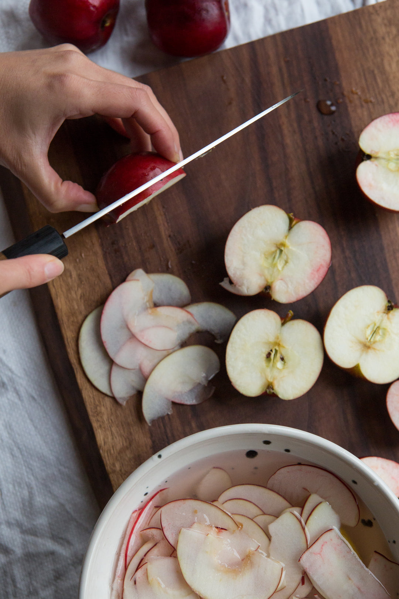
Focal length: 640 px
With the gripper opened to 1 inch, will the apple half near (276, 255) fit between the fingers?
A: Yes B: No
B
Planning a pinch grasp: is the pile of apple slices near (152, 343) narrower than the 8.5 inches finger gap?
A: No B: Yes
B
